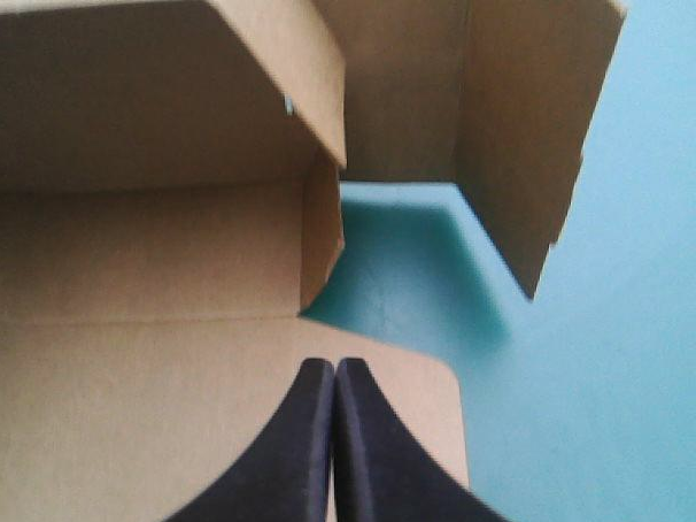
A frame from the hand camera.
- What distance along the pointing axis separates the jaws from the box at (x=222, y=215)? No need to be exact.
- 28 centimeters
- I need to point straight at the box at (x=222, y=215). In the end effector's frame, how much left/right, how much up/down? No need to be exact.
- 8 centimeters left, 5 centimeters down
